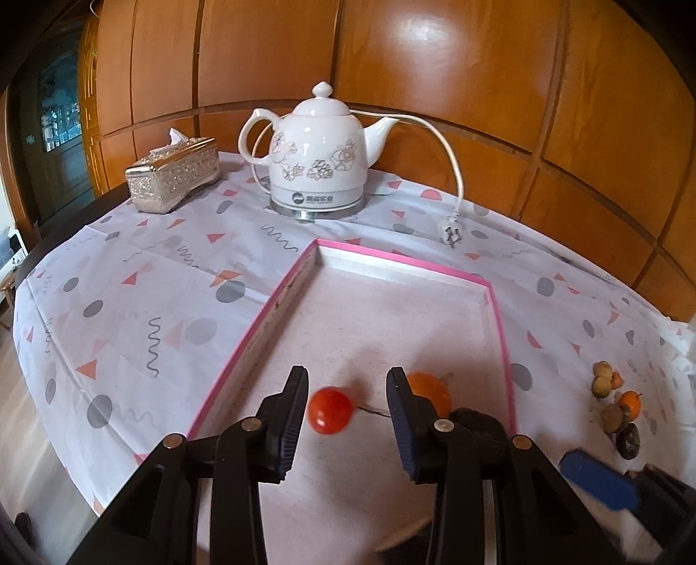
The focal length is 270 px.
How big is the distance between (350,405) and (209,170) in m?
0.502

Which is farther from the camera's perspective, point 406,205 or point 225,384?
point 406,205

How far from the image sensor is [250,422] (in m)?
0.079

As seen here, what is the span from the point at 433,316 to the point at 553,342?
0.520ft

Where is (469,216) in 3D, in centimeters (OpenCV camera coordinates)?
(21.1, -14.7, 40.4)

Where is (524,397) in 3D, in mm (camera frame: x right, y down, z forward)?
(154, 82, 181)

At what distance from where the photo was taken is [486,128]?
33.0 cm

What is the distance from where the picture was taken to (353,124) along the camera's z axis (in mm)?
303

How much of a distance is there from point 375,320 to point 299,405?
0.459 feet

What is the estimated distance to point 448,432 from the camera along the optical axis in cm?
7.1

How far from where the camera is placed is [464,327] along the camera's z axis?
0.760 ft

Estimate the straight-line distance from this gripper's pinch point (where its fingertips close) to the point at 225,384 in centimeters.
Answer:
7.8

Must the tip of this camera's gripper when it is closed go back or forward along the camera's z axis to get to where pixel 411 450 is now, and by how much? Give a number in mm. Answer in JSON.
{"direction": "back", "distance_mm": 61}

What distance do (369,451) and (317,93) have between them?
16.02 inches

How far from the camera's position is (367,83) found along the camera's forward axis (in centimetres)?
35.0

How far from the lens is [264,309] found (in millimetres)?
191

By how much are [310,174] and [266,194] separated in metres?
0.138

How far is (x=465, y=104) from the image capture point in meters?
0.318

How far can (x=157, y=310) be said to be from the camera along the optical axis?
21.8 cm

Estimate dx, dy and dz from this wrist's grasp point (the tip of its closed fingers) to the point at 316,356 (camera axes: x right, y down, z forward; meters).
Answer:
(-0.021, 0.006, 0.066)

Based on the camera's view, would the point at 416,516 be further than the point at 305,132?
No

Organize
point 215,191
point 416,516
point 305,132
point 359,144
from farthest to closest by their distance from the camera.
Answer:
point 215,191 → point 359,144 → point 305,132 → point 416,516

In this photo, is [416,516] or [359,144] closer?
[416,516]

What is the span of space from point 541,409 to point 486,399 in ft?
0.213

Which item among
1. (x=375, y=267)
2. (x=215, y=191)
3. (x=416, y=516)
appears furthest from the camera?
(x=215, y=191)

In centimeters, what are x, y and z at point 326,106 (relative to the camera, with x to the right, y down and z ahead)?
(-2.5, -26.3, 28.6)

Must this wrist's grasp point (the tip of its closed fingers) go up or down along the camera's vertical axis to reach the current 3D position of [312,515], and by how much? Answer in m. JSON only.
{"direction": "down", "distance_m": 0.086}
